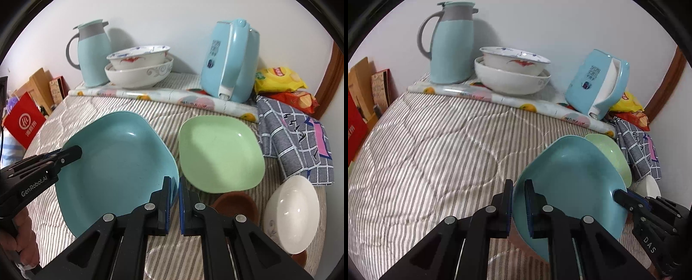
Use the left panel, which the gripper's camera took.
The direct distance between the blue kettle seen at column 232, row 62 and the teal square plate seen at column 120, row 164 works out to 23.5 cm.
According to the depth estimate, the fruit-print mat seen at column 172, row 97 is 28.1 cm from the camera.
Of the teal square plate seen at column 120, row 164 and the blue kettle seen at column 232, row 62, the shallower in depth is the teal square plate.
